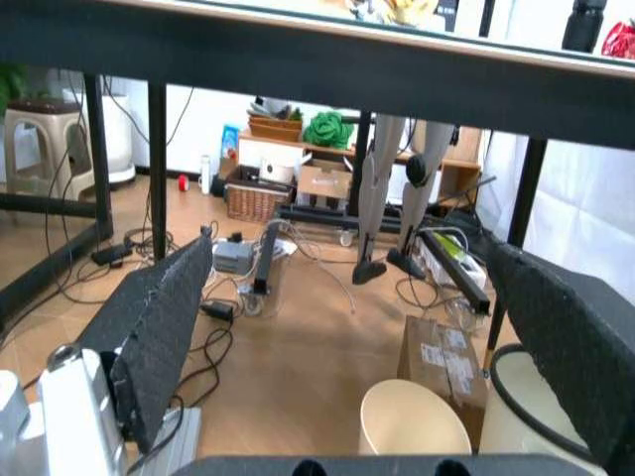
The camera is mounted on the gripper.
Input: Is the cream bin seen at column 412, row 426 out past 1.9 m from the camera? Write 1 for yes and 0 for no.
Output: 0
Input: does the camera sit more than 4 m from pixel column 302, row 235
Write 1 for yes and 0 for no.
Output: 0
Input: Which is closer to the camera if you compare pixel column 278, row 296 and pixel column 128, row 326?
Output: pixel column 128, row 326
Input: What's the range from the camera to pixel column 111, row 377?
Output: 0.07 m
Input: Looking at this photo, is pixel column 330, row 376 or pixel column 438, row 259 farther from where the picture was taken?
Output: pixel column 438, row 259
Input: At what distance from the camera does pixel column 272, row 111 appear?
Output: 2.34 m
